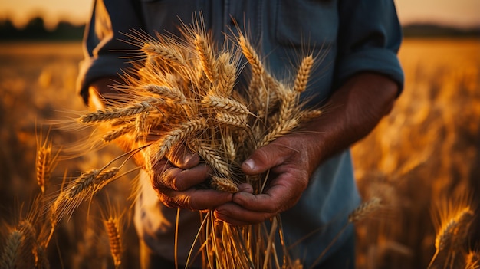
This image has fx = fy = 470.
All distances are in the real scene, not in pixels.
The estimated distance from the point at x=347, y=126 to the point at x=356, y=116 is 3.2 cm.
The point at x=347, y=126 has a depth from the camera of 108.2 cm.
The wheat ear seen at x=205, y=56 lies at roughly 81.7 cm from the camera.
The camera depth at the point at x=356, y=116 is 109.0 cm.
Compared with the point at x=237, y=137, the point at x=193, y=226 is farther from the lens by 21.1 cm.
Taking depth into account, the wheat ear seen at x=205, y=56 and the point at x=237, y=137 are 17.1 cm apart.
